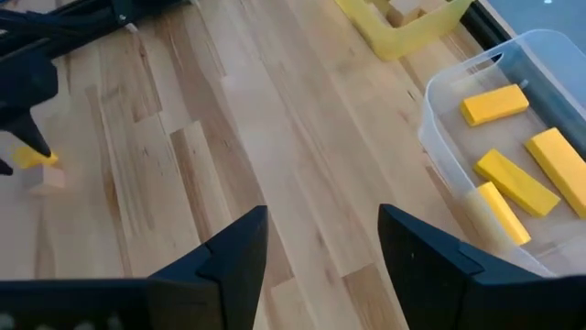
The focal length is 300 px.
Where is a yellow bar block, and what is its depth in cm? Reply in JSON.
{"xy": [515, 183], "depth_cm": 29.2}
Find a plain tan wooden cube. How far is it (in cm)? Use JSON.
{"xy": [43, 177], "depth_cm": 37.1}
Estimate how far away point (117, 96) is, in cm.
42.7
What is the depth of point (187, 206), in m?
0.357
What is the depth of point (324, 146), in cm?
35.6
